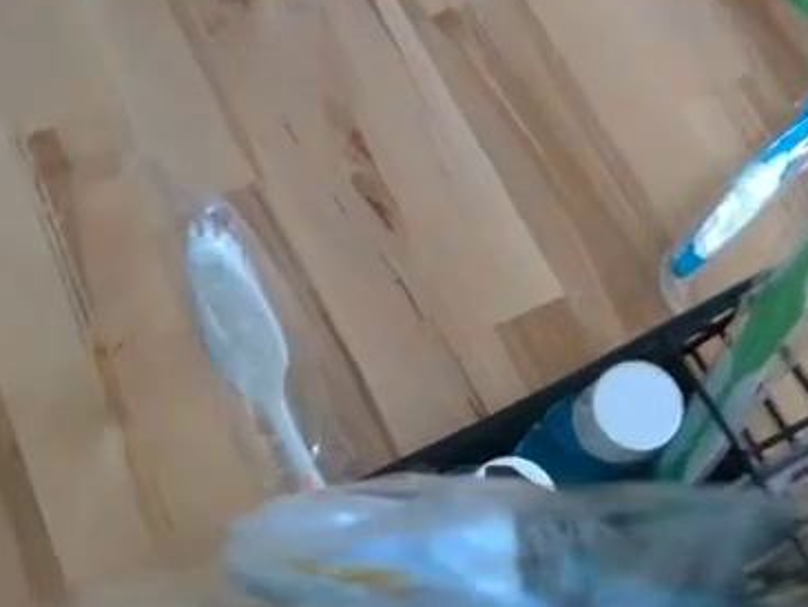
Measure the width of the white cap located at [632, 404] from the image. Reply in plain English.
Something like 2.6 cm.

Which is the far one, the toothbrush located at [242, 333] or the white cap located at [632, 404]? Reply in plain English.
The toothbrush sits farther back.

